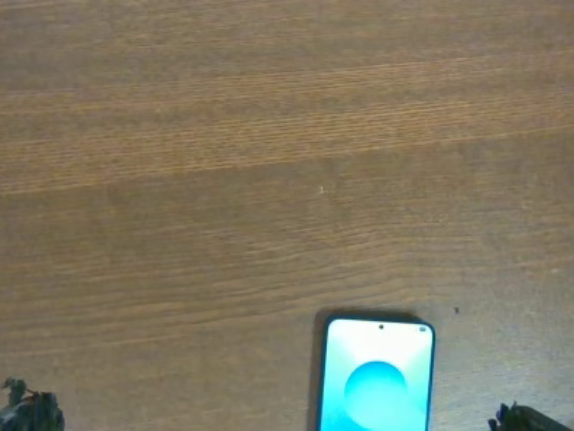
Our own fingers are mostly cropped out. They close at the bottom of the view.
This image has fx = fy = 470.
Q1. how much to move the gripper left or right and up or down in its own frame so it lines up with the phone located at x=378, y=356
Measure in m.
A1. 0.06 m right, 0.13 m down

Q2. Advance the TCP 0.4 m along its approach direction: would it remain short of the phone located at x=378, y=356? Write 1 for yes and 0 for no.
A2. 0

